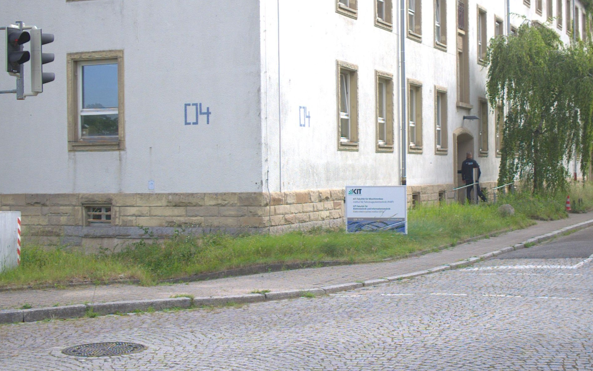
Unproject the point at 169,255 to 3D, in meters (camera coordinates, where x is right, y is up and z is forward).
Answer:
(-2.55, -1.40, 21.54)

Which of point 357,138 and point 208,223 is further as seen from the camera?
point 357,138

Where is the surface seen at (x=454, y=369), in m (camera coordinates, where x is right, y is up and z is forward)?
(1.25, -1.44, 8.51)

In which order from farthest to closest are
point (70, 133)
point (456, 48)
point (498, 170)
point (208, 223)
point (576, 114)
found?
point (498, 170)
point (576, 114)
point (456, 48)
point (70, 133)
point (208, 223)

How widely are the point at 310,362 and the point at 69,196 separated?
17.1 m

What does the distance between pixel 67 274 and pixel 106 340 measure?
4.70 m

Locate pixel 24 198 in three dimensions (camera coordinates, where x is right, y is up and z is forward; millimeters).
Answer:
(-6500, -296, 25615)

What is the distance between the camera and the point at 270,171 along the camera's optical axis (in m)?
23.0

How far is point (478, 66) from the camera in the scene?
1543 inches

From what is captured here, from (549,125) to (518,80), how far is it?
6.79 ft

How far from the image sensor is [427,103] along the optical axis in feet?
111

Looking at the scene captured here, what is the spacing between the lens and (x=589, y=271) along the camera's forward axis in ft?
55.4

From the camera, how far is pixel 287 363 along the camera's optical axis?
8914 millimetres

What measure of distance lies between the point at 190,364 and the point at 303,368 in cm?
98

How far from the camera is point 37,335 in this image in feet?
36.4

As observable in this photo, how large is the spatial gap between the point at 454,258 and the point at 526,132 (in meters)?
21.2

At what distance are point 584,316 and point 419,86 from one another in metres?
21.7

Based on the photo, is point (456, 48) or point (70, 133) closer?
point (70, 133)

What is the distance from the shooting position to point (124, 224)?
80.2 feet

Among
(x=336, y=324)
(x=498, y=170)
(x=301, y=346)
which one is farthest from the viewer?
(x=498, y=170)

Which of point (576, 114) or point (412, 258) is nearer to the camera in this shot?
point (412, 258)

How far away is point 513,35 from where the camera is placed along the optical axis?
39718mm

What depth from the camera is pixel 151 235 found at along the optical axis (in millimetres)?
24109
